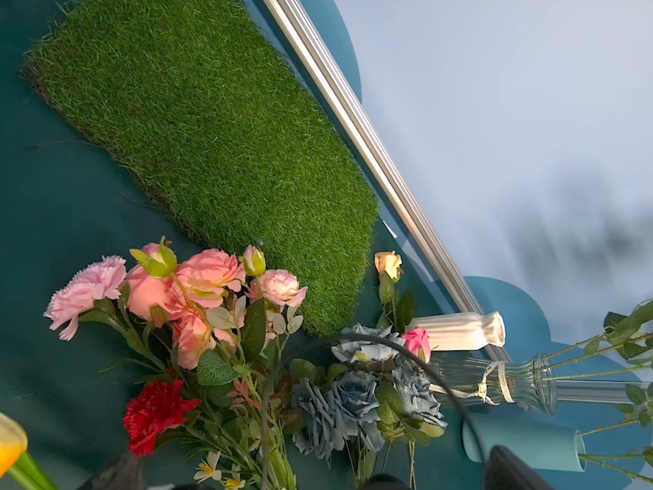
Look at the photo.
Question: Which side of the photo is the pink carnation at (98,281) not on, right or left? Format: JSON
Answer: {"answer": "right"}

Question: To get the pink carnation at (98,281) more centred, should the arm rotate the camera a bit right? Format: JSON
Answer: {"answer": "no"}

